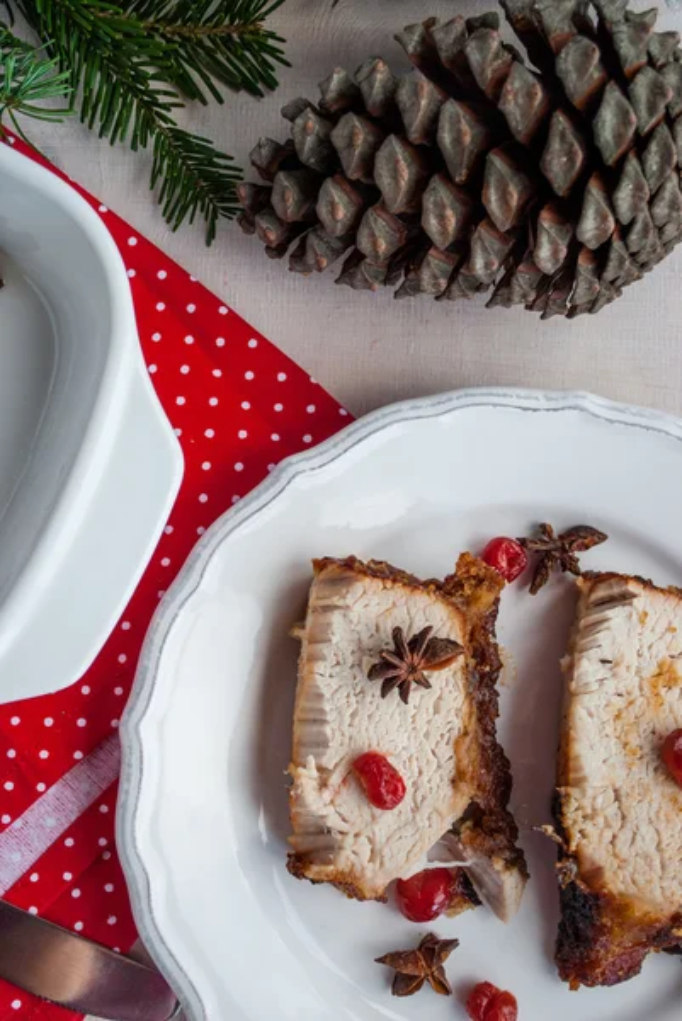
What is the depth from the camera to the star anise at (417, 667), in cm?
45.2
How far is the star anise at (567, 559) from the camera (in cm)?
47.8
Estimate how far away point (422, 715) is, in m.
0.461
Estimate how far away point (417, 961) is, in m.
0.470
